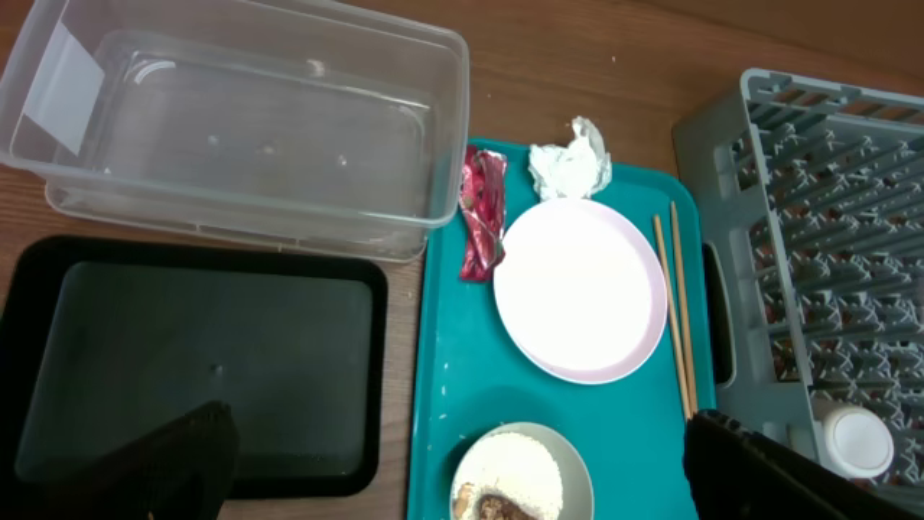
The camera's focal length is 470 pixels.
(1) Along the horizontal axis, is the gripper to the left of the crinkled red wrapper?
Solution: Yes
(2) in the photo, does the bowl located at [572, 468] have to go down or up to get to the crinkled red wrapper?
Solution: Up
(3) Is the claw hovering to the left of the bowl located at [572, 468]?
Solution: Yes
